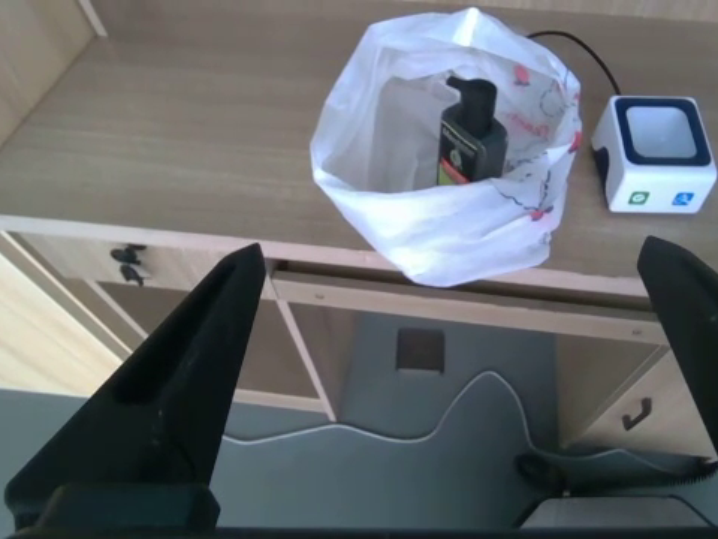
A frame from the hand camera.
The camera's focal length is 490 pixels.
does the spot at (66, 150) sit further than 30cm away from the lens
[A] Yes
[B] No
[A]

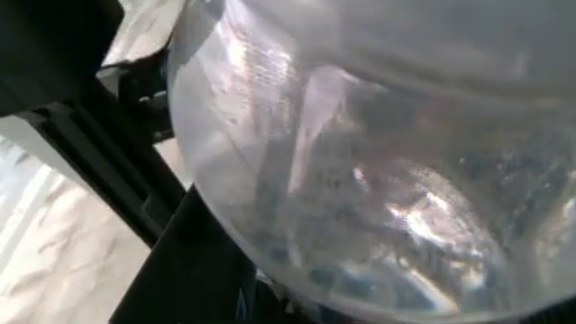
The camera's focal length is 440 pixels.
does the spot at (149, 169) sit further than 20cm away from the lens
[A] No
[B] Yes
[B]

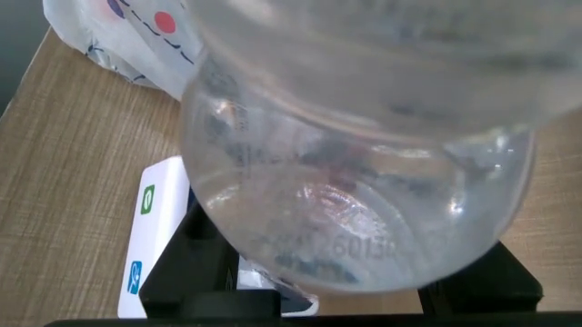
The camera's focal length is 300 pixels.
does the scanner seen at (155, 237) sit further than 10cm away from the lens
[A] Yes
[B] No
[A]

